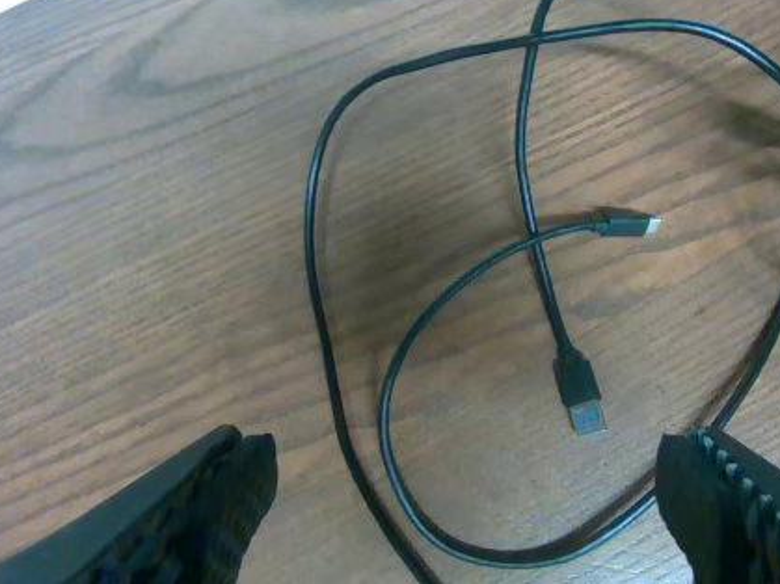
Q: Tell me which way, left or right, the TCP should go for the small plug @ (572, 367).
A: Right.
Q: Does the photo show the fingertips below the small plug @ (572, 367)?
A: Yes.
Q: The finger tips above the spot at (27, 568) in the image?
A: Yes.
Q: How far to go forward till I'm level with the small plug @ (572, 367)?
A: 5.5 in.
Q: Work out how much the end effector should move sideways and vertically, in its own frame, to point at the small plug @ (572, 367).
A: Right 1.8 in, then down 3.4 in.
